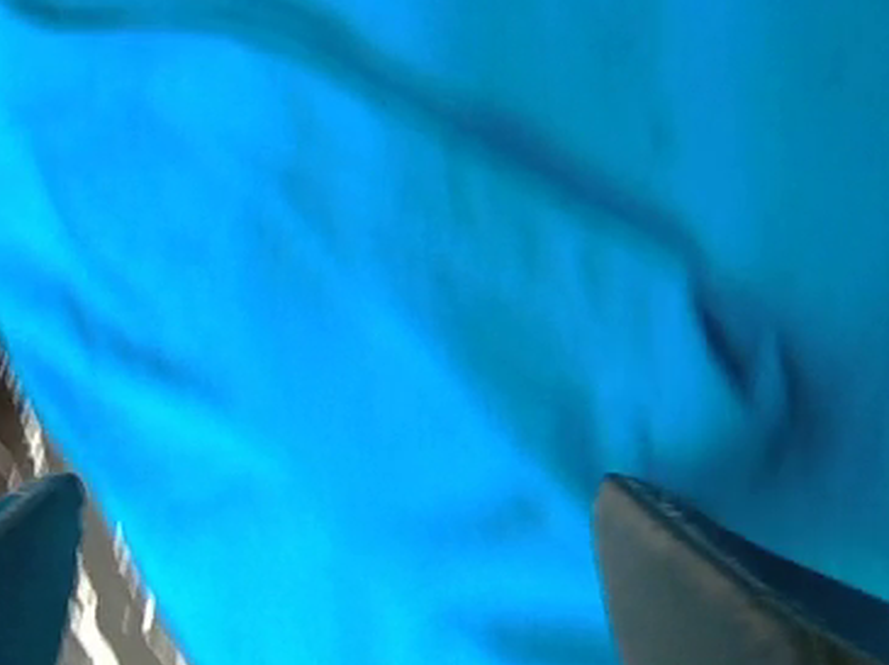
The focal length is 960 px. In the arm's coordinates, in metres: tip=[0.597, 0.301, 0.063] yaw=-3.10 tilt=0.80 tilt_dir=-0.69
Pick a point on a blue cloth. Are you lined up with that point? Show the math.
Blue cloth: at (403, 159)
Going straight down, the gripper lands at: (478, 410)
Offset right in the picture ≈ -0.016 m
Offset up in the picture ≈ 0.046 m
Picture right, in the arm's axes = (cos(yaw), sin(yaw)) = (cos(-3.10), sin(-3.10)) = (-0.999, -0.042)
Picture up, in the arm's axes = (-sin(yaw), cos(yaw)) = (0.042, -0.999)
Move = offset right × picture right + offset up × picture up = -0.016 × (-0.999, -0.042) + 0.046 × (0.042, -0.999) = (0.018, -0.045) m
New position = tip + move = (0.597, 0.301) + (0.018, -0.045) = (0.615, 0.256) m
Length of the move = √(0.018² + (-0.045)²) = 0.048 m
Lined up (within 0.02 m)? 0.048 ≥ 0.02, so no
